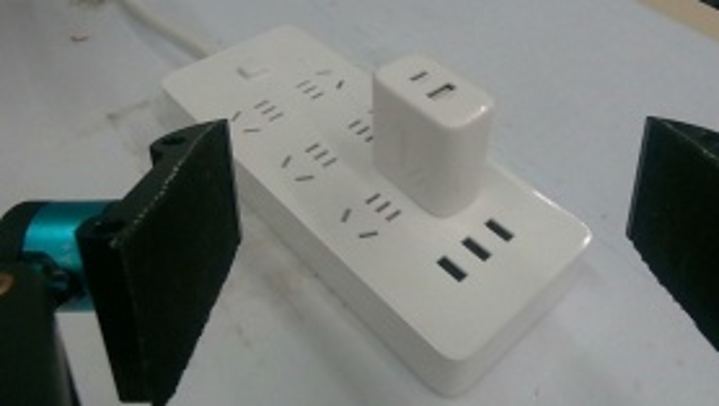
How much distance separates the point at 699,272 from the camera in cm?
9.2

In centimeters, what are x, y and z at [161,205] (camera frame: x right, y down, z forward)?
(-2.9, 0.0, 8.4)

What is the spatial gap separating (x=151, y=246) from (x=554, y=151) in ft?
0.83

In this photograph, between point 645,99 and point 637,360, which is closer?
point 637,360

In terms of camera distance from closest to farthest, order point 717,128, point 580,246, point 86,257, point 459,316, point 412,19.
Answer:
point 86,257
point 459,316
point 580,246
point 717,128
point 412,19

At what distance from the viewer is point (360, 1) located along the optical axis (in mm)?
405

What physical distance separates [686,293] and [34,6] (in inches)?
17.67

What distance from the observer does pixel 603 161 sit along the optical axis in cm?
28.9

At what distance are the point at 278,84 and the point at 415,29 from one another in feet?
0.43

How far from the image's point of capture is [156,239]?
0.273 feet

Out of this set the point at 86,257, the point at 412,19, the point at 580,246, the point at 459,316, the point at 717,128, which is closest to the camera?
the point at 86,257

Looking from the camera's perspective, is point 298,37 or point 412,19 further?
point 412,19

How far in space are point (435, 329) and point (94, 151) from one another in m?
0.21

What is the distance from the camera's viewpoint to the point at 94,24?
1.272 feet

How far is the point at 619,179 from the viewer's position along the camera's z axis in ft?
0.92

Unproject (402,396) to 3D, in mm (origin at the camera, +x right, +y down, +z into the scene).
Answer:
(16, 71, 208)

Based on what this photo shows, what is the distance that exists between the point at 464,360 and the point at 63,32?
34.6 cm

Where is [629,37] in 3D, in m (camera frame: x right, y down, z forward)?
(0.183, -0.112, 0.367)

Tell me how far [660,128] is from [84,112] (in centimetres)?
31.0

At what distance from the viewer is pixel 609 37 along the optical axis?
36.7cm

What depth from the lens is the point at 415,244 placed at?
0.22 m

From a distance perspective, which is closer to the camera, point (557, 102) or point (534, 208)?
point (534, 208)

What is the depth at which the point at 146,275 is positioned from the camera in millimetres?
80
